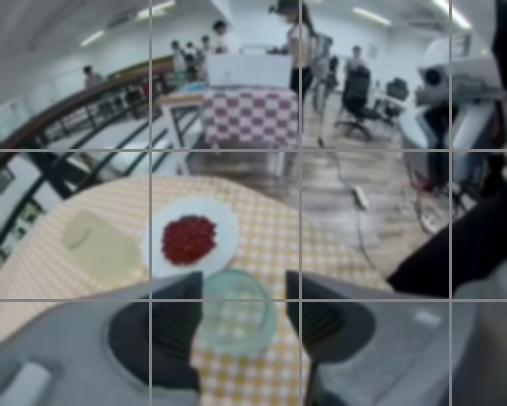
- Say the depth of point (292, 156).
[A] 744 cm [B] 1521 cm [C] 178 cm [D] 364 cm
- C
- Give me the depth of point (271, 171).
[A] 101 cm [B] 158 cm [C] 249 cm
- B
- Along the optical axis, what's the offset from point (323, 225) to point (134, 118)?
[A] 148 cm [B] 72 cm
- A
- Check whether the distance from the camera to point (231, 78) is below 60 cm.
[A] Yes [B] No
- B
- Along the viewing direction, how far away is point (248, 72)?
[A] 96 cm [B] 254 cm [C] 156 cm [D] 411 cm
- A
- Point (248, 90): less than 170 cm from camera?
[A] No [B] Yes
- B
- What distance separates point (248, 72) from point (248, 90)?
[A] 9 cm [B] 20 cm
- B
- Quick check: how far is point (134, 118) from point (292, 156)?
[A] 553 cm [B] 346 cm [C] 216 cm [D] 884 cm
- B
